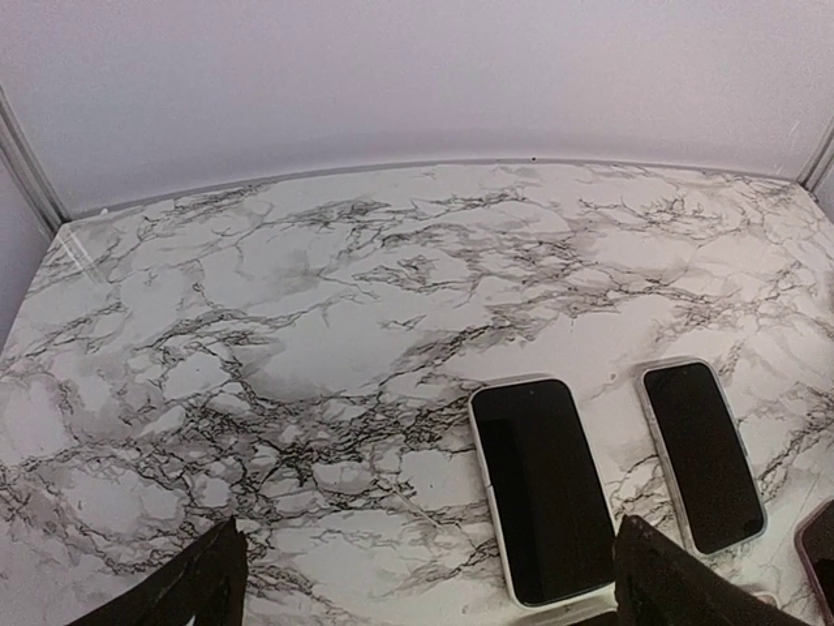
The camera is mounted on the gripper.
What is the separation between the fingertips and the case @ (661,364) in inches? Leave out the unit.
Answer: 11.2
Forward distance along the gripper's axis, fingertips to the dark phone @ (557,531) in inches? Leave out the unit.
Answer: 4.1
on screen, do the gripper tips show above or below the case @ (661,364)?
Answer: below
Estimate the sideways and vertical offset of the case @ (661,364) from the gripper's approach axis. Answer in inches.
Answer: 7.2 right, 2.8 down
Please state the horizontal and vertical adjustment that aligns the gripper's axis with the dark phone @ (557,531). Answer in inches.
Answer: 3.1 right, 5.1 down
